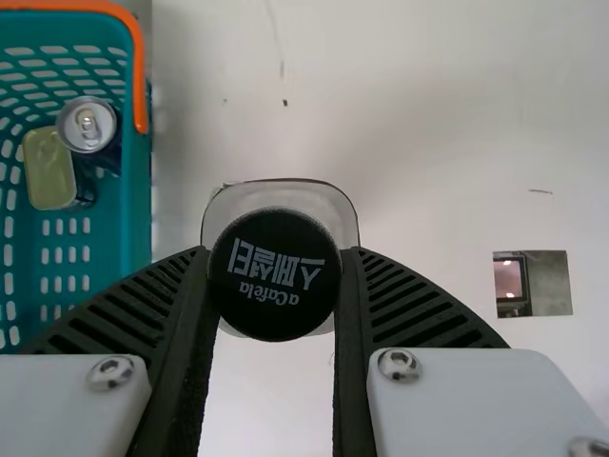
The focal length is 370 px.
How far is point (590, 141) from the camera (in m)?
0.36
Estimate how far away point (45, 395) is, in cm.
6.1
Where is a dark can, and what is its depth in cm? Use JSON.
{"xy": [89, 130], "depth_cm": 33.9}
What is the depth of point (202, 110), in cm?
35.8
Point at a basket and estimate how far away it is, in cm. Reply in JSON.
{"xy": [67, 49], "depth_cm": 36.8}
